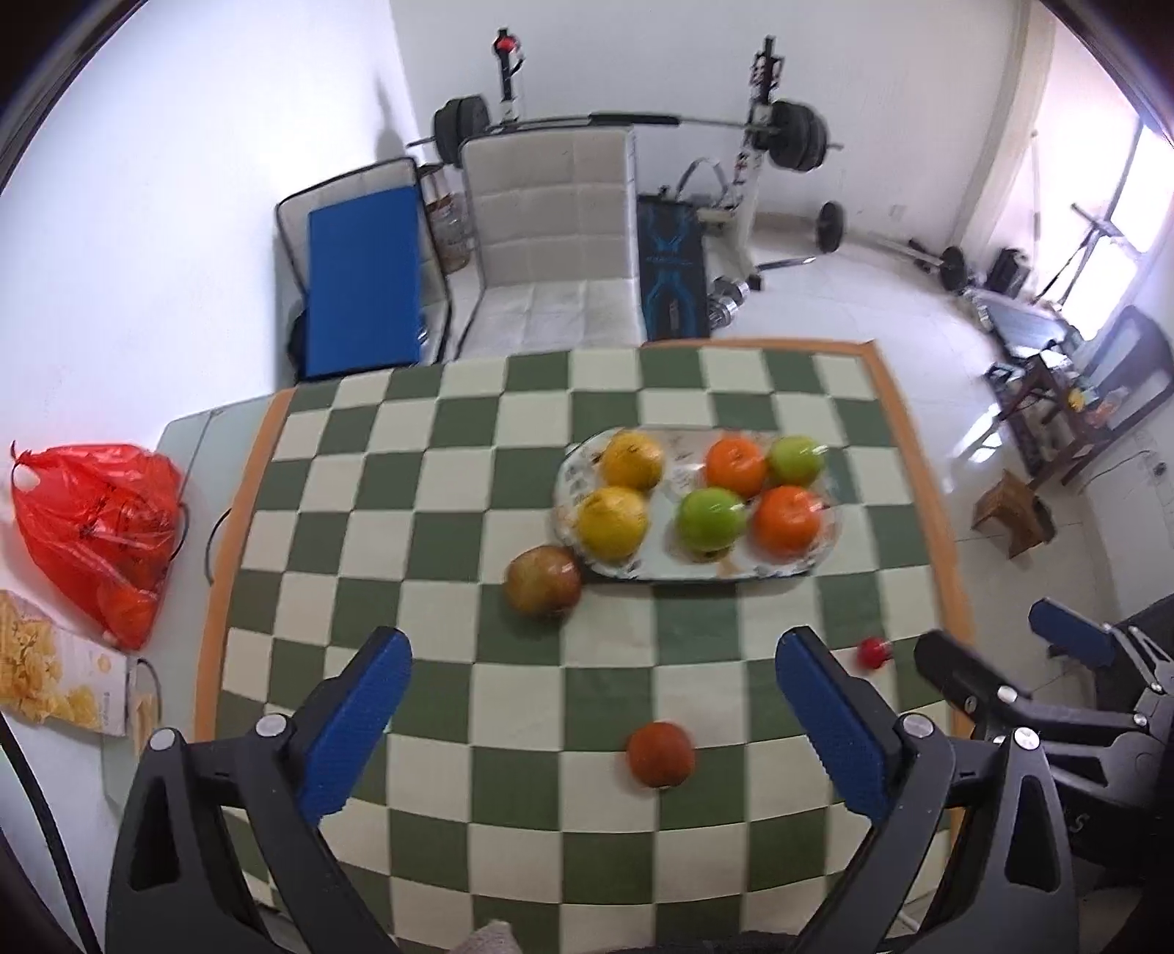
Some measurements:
<question>which is deeper the dark orange-red fruit or the brownish-red apple</question>
<answer>The brownish-red apple.</answer>
<question>which is deeper the white chair or the oval patterned plate</question>
<answer>The white chair.</answer>
<question>What's the minimum gripper opening that fits around the brownish-red apple?</question>
<answer>6.3 cm, roughly.</answer>
<question>The dark orange-red fruit seen at (660, 754) and the white chair seen at (549, 234): distance?</question>
<answer>I get 107.4 cm.</answer>
